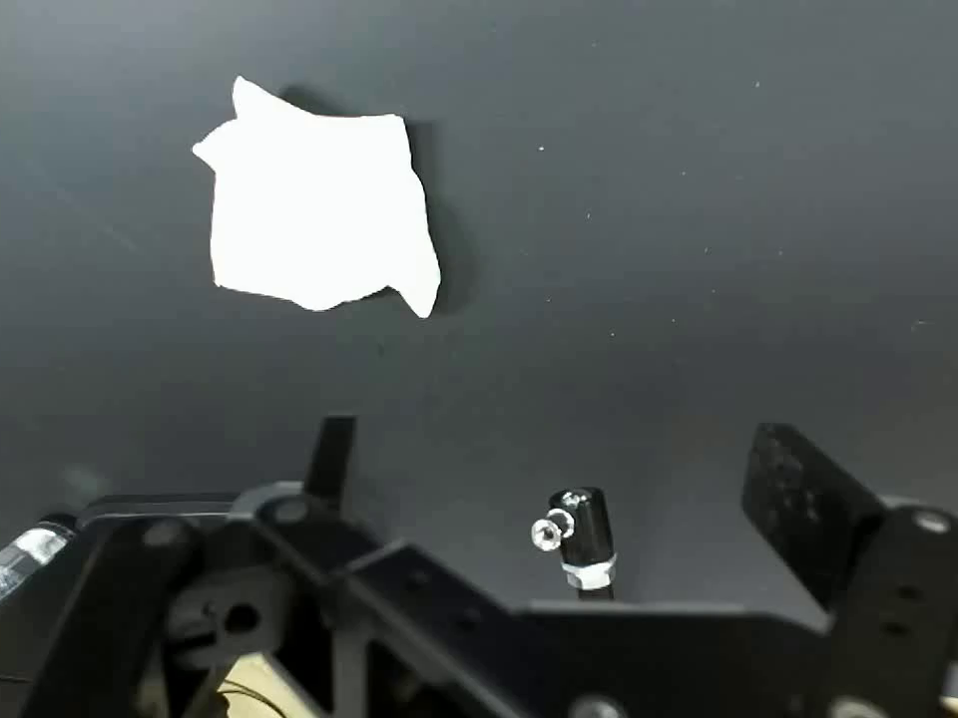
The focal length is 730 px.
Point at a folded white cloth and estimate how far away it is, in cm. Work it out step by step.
Location: (321, 209)
Edges: (214, 178), (429, 231)
Size in the image = √((429 − 214)² + (231 − 178)²) = 221 px
Physical size ≈ 18.5 cm
Distance from the camera = focal length × physical size ÷ size in the image = 730 × 18.5 ÷ 221 = 61.1 cm
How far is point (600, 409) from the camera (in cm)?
60.0
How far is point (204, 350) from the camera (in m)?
0.68
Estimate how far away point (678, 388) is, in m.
0.58
